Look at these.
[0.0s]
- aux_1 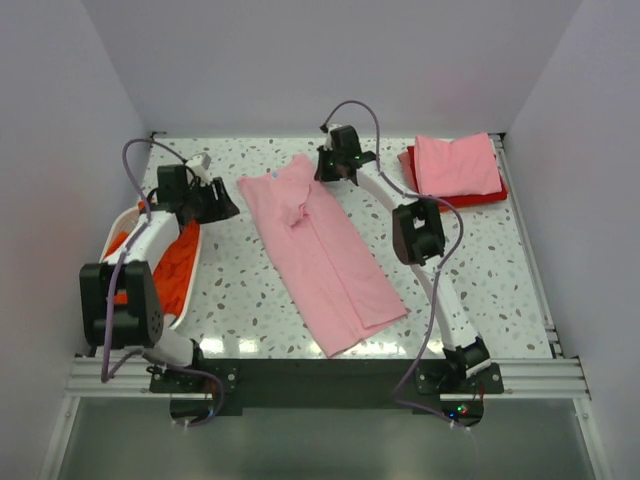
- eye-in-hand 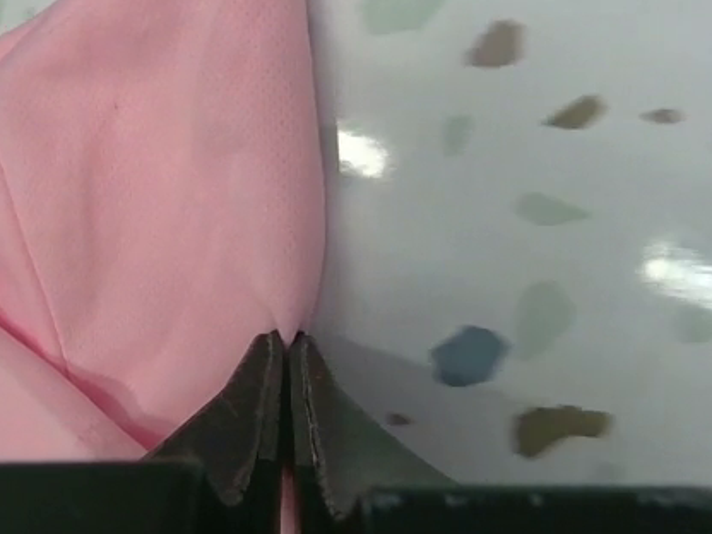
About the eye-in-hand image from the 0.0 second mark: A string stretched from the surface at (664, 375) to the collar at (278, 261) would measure 3.1 inches.
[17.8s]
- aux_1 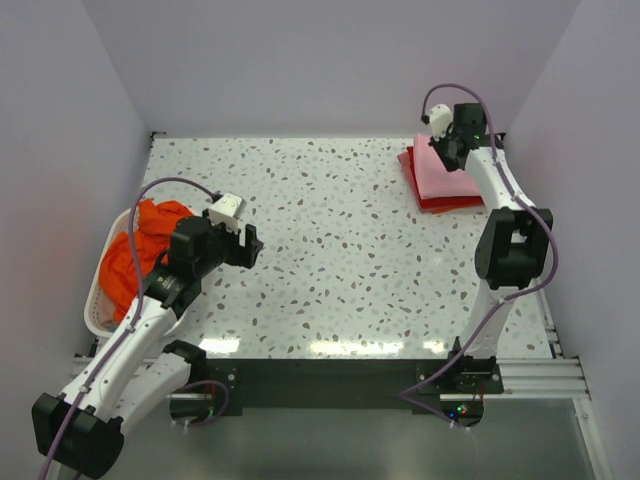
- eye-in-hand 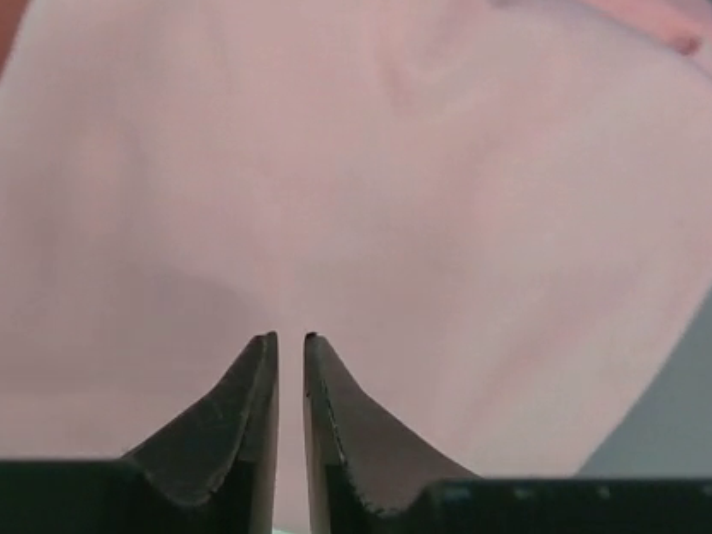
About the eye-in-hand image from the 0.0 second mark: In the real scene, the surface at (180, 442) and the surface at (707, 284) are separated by 3.9 inches, point to point.
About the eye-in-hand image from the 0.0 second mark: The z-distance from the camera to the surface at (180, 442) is 3.4 inches.
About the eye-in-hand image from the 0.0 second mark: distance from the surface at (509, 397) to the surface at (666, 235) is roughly 1.7 inches
